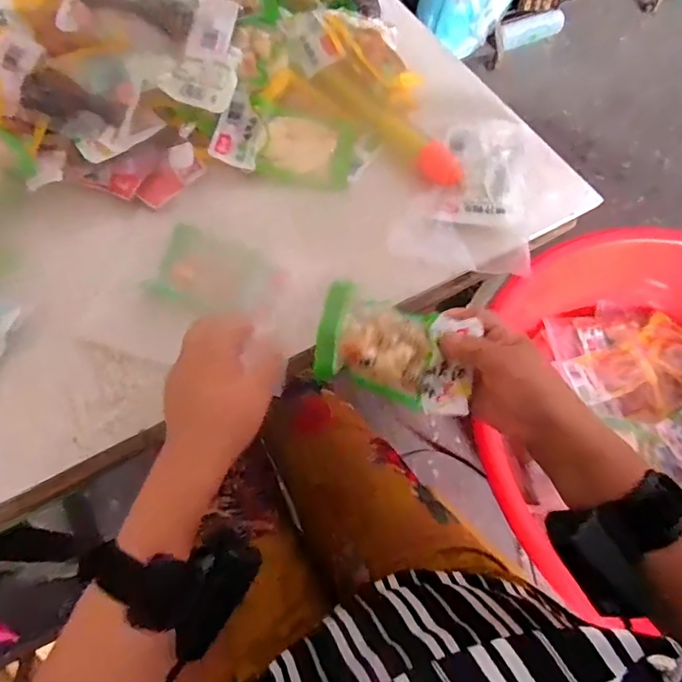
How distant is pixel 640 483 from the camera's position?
346 millimetres

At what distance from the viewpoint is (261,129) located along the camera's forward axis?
47.9 cm

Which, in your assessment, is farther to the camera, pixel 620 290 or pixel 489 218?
pixel 620 290

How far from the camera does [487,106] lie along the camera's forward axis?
521 mm

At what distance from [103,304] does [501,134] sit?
0.428 metres

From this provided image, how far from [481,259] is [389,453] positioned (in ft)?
0.707

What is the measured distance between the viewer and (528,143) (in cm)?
50.3

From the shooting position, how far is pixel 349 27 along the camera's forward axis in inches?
20.34

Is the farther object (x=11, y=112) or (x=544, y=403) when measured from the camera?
(x=11, y=112)

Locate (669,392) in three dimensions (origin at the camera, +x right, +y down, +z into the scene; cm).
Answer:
(55.1, 8.4, 86.7)

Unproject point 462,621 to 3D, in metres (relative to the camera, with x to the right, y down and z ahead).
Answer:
(0.085, 0.198, 0.370)

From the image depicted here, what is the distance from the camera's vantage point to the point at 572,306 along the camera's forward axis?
3.556ft

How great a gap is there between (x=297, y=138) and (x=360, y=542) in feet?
1.314

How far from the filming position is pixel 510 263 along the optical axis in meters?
0.438

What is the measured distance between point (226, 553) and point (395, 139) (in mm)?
404

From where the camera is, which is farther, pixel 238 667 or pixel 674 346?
pixel 674 346

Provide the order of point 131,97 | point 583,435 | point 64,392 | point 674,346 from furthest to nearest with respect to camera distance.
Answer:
point 674,346 → point 131,97 → point 64,392 → point 583,435

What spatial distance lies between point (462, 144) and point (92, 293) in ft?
1.272

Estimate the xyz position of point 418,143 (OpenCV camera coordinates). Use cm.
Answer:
(7.8, -20.0, 48.5)

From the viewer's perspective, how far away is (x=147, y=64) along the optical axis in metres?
0.446

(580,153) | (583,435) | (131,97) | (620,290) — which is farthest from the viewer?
(580,153)

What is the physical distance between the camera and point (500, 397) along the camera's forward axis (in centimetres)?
36.5

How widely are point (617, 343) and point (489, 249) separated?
0.586 metres
